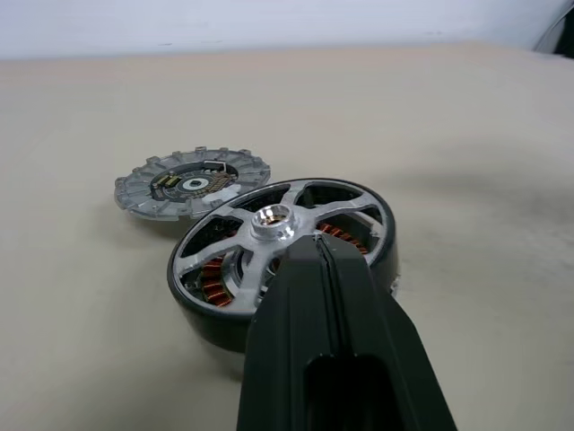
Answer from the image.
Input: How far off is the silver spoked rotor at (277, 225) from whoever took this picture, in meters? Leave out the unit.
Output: 0.134
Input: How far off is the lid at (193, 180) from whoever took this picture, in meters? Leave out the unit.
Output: 0.228
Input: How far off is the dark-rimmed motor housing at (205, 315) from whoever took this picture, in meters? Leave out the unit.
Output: 0.123
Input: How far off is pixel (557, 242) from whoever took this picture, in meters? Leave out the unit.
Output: 0.211
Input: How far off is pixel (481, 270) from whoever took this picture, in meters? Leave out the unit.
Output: 0.190
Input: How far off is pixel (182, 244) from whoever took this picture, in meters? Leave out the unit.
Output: 0.153
